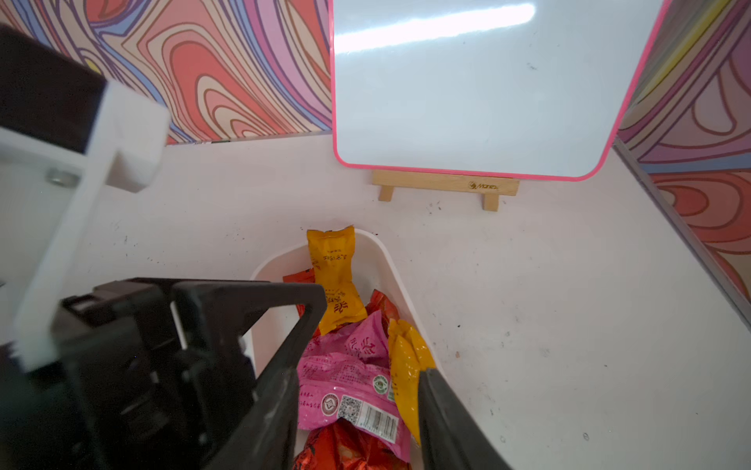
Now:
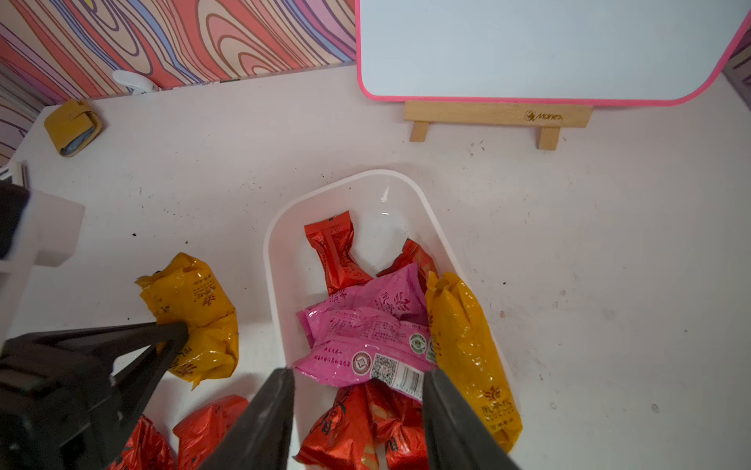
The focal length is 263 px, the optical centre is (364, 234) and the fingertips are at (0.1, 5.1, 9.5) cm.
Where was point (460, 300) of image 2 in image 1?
[411, 344]
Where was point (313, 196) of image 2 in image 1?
[295, 249]
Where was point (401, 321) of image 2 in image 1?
[366, 364]
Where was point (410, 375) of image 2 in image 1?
[373, 413]
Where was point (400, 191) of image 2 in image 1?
[367, 247]
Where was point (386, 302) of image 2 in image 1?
[354, 347]
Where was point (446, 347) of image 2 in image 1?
[401, 387]
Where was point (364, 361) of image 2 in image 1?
[332, 402]
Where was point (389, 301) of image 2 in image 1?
[356, 346]
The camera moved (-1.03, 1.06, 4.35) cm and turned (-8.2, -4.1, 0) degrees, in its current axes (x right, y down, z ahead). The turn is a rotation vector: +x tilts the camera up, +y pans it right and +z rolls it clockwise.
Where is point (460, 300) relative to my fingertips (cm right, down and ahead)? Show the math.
Match in image 1: (411, 344)
Lens distortion: small
With the camera's turn undone = (411, 344) rotated by (8.2, 4.1, 0) degrees = (428, 303)
Parallax in x = 428 - 460 = -32 px
Pixels from centre = 428 - 364 = 64 px
Depth = (focal length · move right - pixels from centre · move ahead) / parallax = (263 · (-1.03) - 64 · 4.35) / (-32) = (-270.89 - 278.4) / (-32) = -549.29 / (-32) = 17.2 cm
Right of the camera ≈ 6.3 cm
Down from the camera ≈ 4.0 cm
From the fingertips = (right, down, depth) - fingertips = (6.3, 4.0, 17.2) - (0.1, 5.1, 9.5) = (6.2, -1.1, 7.7) cm
If I closed now, would that point be between the fingertips? no
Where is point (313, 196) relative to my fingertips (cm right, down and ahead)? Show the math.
Match in image 1: (295, 249)
Lens distortion: small, but non-square pixels can throw off triangulation
Depth ≈ 27.4 cm
Right of the camera ≈ -5.3 cm
Down from the camera ≈ -3.7 cm
From the fingertips = (right, down, depth) - fingertips = (-5.3, -3.7, 27.4) - (0.1, 5.1, 9.5) = (-5.4, -8.8, 17.9) cm
If I closed now, would that point be between the fingertips? no
